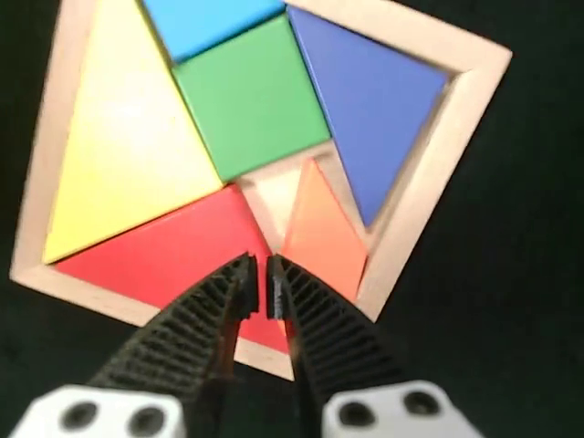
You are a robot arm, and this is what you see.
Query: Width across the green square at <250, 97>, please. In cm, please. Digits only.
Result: 3.6
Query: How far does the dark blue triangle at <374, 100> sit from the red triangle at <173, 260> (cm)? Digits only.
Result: 8.1
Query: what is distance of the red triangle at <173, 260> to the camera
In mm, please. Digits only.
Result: 138
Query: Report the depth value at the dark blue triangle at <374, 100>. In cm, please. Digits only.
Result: 11.9
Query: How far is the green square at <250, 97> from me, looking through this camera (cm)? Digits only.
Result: 12.2
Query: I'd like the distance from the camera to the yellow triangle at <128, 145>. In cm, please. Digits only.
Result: 12.6
